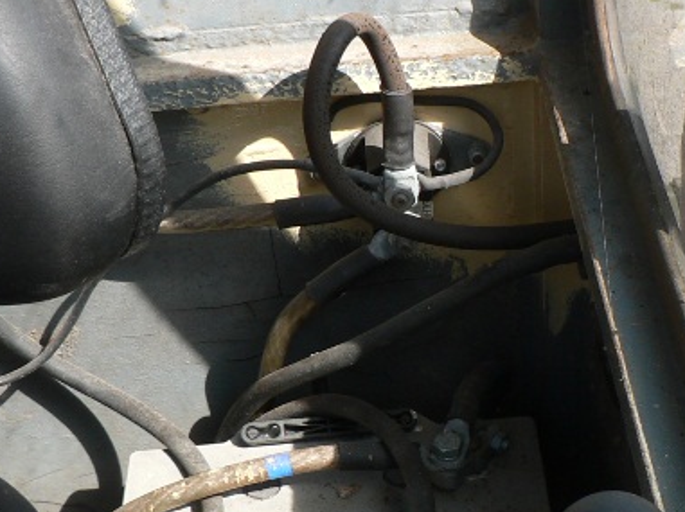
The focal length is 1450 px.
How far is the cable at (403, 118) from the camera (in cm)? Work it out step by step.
Opposite edges: (328, 25), (538, 243)
Actual size ~ 18.0 cm
Size in the image = sqrt((538 - 328)**2 + (243 - 25)**2) = 303 px
Depth = focal length * actual size / size in the image = 1450 * 18.0 / 303 = 86.1 cm
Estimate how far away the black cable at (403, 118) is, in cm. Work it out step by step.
Opposite edges: (327, 26), (537, 244)
Actual size ~ 18.0 cm
Size in the image = sqrt((537 - 327)**2 + (244 - 26)**2) = 303 px
Depth = focal length * actual size / size in the image = 1450 * 18.0 / 303 = 86.1 cm
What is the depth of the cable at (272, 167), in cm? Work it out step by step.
Opposite edges: (167, 204), (379, 181)
Actual size ~ 12.9 cm
Size in the image = sqrt((379 - 167)**2 + (204 - 181)**2) = 213 px
Depth = focal length * actual size / size in the image = 1450 * 12.9 / 213 = 87.8 cm
